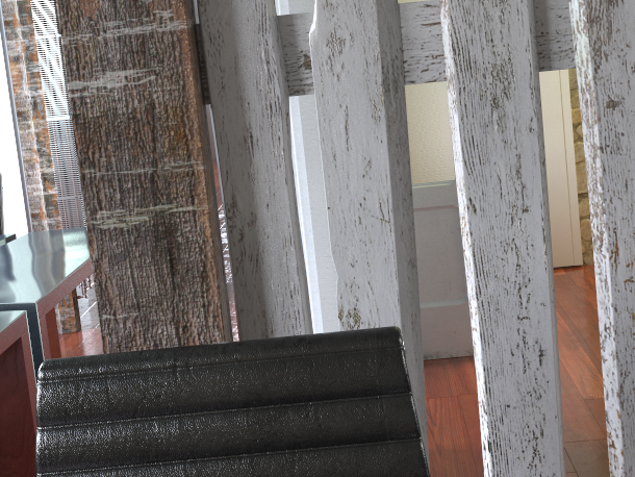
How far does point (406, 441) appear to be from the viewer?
1063 millimetres

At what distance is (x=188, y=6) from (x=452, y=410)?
7.72ft

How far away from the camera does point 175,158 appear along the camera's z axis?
131cm

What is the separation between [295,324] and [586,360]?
2.52 meters

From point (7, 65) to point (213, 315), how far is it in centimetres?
358

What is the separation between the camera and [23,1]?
444 cm

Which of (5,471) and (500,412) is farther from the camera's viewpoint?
(5,471)

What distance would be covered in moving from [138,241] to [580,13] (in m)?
0.71

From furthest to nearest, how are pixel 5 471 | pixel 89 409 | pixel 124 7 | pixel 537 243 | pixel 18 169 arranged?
1. pixel 18 169
2. pixel 5 471
3. pixel 537 243
4. pixel 124 7
5. pixel 89 409

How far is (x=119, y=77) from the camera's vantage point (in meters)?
1.29

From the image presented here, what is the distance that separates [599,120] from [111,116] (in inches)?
27.4

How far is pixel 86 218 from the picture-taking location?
1.33 m

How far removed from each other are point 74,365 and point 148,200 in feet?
1.03

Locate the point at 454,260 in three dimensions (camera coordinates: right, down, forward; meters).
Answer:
(0.56, 0.09, 3.77)

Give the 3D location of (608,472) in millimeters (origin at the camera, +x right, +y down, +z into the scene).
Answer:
(862, 687, 2786)

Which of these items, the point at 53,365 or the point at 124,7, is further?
the point at 124,7

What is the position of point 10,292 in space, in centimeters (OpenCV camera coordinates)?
(-96, 16, 298)

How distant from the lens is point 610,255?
53.2 inches

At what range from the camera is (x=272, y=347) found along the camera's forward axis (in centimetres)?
106

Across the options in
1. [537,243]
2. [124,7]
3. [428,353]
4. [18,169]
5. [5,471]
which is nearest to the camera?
[124,7]

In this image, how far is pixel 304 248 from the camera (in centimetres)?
169

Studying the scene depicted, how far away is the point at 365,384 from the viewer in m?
1.05

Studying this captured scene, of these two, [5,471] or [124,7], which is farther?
[5,471]
